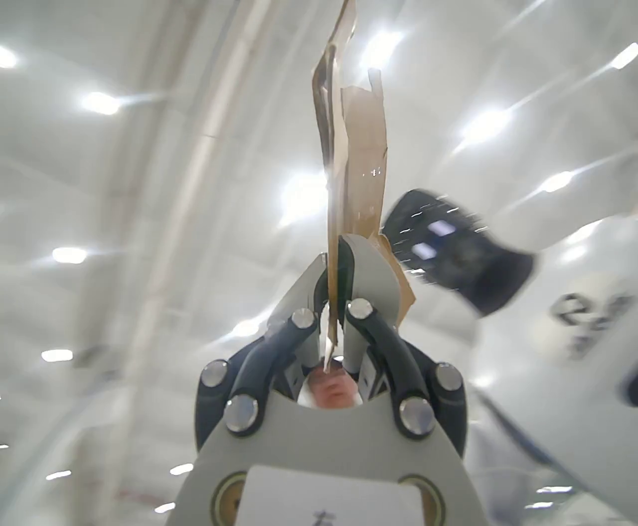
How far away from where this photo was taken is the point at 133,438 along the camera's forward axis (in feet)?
15.96

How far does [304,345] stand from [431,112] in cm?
471.9

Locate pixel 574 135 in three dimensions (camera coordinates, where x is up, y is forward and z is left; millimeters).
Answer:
(1963, 3830, -4140)

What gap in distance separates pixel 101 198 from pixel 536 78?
283.41 inches

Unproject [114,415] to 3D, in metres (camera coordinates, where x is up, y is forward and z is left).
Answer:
(-3.364, 4.542, 4.400)

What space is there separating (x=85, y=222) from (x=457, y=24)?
651.0 centimetres

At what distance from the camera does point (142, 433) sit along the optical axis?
4.89 metres

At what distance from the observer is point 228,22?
3.39 meters

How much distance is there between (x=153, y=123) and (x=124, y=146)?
0.62 meters

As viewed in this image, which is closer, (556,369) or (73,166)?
(556,369)

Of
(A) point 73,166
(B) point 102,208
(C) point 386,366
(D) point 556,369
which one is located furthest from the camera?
(B) point 102,208

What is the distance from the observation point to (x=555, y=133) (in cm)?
385.4

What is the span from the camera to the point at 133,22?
2.93 metres

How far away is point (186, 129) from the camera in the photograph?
398.1cm

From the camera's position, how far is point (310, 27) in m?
3.50

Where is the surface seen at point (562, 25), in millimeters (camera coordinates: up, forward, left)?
(3285, 3069, -3382)

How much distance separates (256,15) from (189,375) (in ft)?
21.97

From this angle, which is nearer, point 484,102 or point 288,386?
point 288,386

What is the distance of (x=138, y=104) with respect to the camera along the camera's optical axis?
11.732 feet

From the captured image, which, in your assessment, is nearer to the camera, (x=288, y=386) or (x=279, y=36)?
(x=288, y=386)

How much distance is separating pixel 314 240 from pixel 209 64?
134.65 inches

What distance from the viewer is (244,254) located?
195.42 inches

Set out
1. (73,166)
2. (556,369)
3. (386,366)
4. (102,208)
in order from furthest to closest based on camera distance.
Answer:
(102,208)
(73,166)
(556,369)
(386,366)
